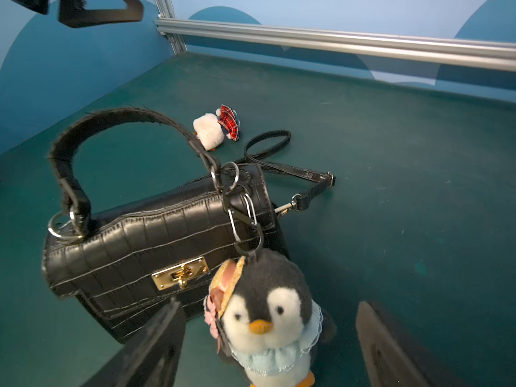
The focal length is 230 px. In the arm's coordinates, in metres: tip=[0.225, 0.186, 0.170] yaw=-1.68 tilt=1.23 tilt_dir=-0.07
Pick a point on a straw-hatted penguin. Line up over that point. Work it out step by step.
Straw-hatted penguin: pixel (270, 329)
Going straight down, the gripper lands at: (278, 365)
Offset right in the image ~ -0.003 m
Offset up in the image ~ 0.013 m
Image right, in the arm's axes = (cos(yaw), sin(yaw)) = (cos(-1.68), sin(-1.68)) = (-0.109, -0.994)
Image up, in the arm's axes = (-sin(yaw), cos(yaw)) = (0.994, -0.109)
Move = offset right * image right + offset up * image up = -0.003 * (-0.109, -0.994) + 0.013 * (0.994, -0.109) = (0.013, 0.002) m
New position = tip + move = (0.225, 0.186) + (0.013, 0.002) = (0.238, 0.188) m
Distance to move = sqrt(0.013**2 + 0.002**2) = 0.013 m
Lined up to begin with (within 0.02 m)? 0.013 < 0.02, so yes
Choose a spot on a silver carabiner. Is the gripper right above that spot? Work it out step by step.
Silver carabiner: pixel (244, 222)
Going straight down, the gripper lands at: (278, 365)
Offset right in the image ~ -0.020 m
Offset up in the image ~ 0.075 m
Image right, in the arm's axes = (cos(yaw), sin(yaw)) = (cos(-1.68), sin(-1.68)) = (-0.109, -0.994)
Image up, in the arm's axes = (-sin(yaw), cos(yaw)) = (0.994, -0.109)
Move = offset right * image right + offset up * image up = -0.020 * (-0.109, -0.994) + 0.075 * (0.994, -0.109) = (0.077, 0.012) m
New position = tip + move = (0.225, 0.186) + (0.077, 0.012) = (0.302, 0.198) m
Distance to move = sqrt(0.077**2 + 0.012**2) = 0.078 m
Lined up (within 0.02 m)? 0.078 >= 0.02, so no
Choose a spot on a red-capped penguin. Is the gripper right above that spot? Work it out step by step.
Red-capped penguin: pixel (209, 129)
Going straight down, the gripper lands at: (278, 365)
Offset right in the image ~ -0.117 m
Offset up in the image ~ 0.332 m
Image right, in the arm's axes = (cos(yaw), sin(yaw)) = (cos(-1.68), sin(-1.68)) = (-0.109, -0.994)
Image up, in the arm's axes = (-sin(yaw), cos(yaw)) = (0.994, -0.109)
Move = offset right * image right + offset up * image up = -0.117 * (-0.109, -0.994) + 0.332 * (0.994, -0.109) = (0.343, 0.080) m
New position = tip + move = (0.225, 0.186) + (0.343, 0.080) = (0.568, 0.266) m
Distance to move = sqrt(0.343**2 + 0.080**2) = 0.352 m
Lined up (within 0.02 m)? 0.352 >= 0.02, so no
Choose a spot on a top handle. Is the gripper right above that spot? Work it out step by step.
Top handle: pixel (108, 118)
Going straight down, the gripper lands at: (278, 365)
Offset right in the image ~ -0.110 m
Offset up in the image ~ 0.118 m
Image right, in the arm's axes = (cos(yaw), sin(yaw)) = (cos(-1.68), sin(-1.68)) = (-0.109, -0.994)
Image up, in the arm's axes = (-sin(yaw), cos(yaw)) = (0.994, -0.109)
Move = offset right * image right + offset up * image up = -0.110 * (-0.109, -0.994) + 0.118 * (0.994, -0.109) = (0.129, 0.096) m
New position = tip + move = (0.225, 0.186) + (0.129, 0.096) = (0.354, 0.282) m
Distance to move = sqrt(0.129**2 + 0.096**2) = 0.161 m
Lined up (within 0.02 m)? 0.161 >= 0.02, so no
